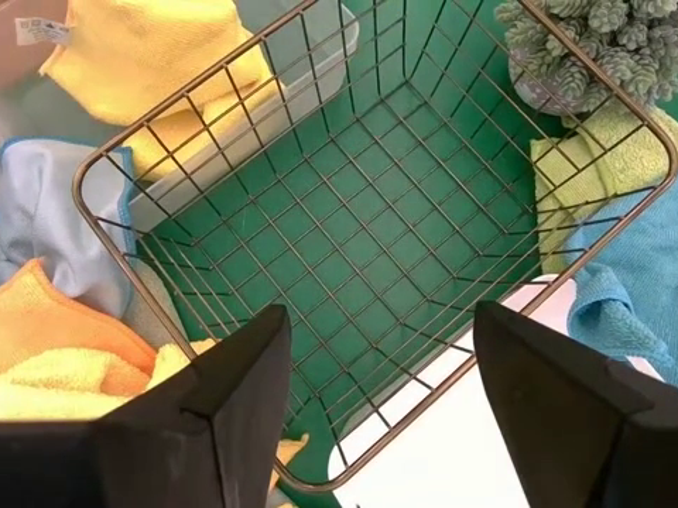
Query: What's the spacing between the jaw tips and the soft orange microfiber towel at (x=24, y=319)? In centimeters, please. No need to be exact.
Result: ~28 centimeters
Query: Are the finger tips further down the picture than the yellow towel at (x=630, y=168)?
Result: yes
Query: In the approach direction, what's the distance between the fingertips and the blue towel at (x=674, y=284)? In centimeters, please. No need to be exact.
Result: ~20 centimeters
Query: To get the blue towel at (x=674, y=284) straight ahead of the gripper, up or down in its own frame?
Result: down
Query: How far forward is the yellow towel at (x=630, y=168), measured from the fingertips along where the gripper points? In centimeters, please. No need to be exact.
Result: ~25 centimeters
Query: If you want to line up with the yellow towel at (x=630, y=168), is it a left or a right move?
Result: right
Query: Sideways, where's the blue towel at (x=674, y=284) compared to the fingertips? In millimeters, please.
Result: right by 234 millimeters
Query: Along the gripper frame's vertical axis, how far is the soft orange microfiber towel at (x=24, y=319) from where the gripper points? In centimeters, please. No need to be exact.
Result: down by 9 centimeters
